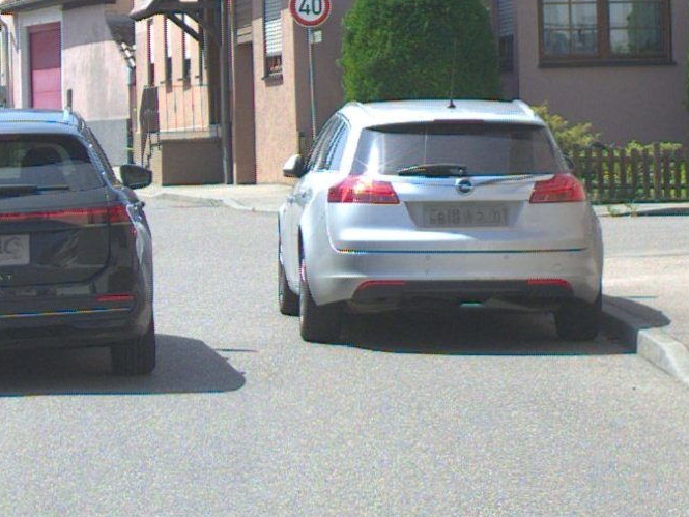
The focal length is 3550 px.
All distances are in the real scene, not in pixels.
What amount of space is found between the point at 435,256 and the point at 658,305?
6.85ft

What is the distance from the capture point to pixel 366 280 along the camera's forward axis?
21.1 m

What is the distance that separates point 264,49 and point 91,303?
3774cm

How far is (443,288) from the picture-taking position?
21.8m

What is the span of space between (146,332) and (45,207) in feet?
2.66

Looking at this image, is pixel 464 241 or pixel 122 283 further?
pixel 464 241

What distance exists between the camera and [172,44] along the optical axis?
6668 centimetres

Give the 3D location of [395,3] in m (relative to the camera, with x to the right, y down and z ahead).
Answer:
(0.69, -3.46, 48.55)

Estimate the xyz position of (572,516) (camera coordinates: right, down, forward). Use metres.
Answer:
(0.81, 0.91, 12.73)

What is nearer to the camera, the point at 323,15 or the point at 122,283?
the point at 122,283

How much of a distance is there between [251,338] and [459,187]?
158 centimetres

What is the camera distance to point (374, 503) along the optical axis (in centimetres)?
1306

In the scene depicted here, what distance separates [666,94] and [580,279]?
96.6 ft

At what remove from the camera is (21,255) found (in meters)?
17.8

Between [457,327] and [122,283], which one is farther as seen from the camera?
[457,327]

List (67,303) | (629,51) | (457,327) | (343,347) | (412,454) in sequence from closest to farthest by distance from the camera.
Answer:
1. (412,454)
2. (67,303)
3. (343,347)
4. (457,327)
5. (629,51)

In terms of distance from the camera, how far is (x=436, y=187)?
20890mm

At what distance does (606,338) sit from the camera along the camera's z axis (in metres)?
21.4

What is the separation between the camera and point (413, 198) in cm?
2089

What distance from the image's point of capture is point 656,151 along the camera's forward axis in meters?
43.8

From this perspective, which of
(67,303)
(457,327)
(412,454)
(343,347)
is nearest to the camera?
(412,454)

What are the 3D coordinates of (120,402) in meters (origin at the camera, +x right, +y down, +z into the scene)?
(-1.08, 0.69, 17.10)

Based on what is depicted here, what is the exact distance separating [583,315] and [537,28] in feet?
98.5
